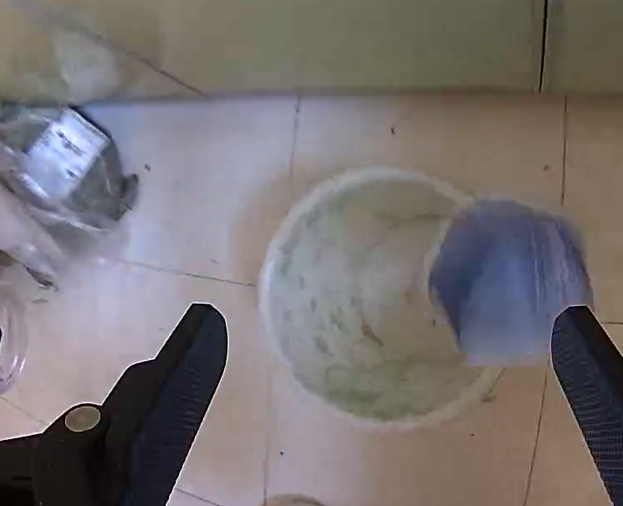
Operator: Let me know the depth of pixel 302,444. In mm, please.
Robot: Approx. 508 millimeters.
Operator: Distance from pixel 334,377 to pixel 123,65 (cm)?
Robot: Approx. 29.8 centimeters.
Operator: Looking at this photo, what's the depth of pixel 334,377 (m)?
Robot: Approx. 0.397 meters.
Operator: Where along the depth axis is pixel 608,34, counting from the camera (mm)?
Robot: Approx. 234 millimeters.
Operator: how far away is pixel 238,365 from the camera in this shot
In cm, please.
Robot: Approx. 52.8 centimeters.
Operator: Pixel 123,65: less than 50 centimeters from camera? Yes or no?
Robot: Yes.
